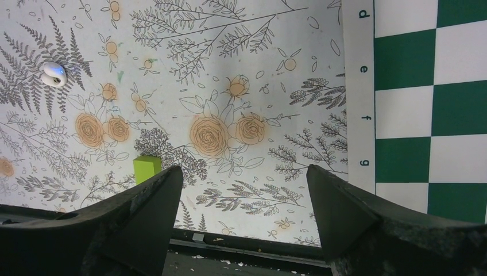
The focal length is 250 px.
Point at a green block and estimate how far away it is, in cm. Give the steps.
Pixel: (147, 164)
Edge pixels: (134, 170), (161, 167)
Span in pixels = sqrt((161 - 134)**2 + (170 - 167)**2) = 27 px
Actual span ~ 2.7 cm
Distance from the camera = focal length * actual span / span in pixels = 250 * 2.7 / 27 = 25.0 cm
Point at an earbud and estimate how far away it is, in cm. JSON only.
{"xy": [53, 77], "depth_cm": 26.1}
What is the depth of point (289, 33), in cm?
19.0
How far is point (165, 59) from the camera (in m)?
0.23
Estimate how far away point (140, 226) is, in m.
0.09
